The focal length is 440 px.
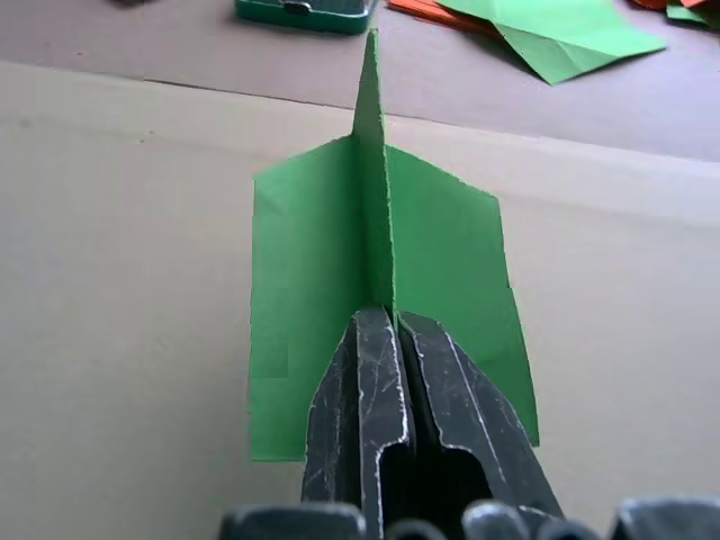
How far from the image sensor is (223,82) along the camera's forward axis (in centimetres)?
23.7

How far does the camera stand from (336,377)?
7.2cm

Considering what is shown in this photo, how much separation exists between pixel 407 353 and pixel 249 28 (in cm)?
26.1

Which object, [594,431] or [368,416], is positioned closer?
[368,416]

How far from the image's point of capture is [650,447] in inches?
5.73

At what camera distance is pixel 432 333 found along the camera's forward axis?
0.079 m

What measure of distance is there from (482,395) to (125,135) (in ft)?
0.685

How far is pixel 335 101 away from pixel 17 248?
0.522 feet

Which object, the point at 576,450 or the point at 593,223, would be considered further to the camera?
the point at 593,223

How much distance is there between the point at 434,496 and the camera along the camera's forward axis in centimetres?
6.0

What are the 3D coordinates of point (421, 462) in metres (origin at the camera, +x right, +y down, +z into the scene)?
(0.008, 0.027, 0.061)

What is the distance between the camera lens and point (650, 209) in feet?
0.690

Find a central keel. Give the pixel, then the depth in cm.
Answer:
[383, 259], 10.3 cm

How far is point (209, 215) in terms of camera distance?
0.184m

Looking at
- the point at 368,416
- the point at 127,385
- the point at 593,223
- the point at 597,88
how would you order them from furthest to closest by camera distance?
the point at 597,88, the point at 593,223, the point at 127,385, the point at 368,416

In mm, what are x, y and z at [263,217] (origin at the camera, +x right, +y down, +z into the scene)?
(-30, -15, 136)

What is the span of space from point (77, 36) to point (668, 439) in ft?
1.130

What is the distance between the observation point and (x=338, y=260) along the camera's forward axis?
4.69 inches
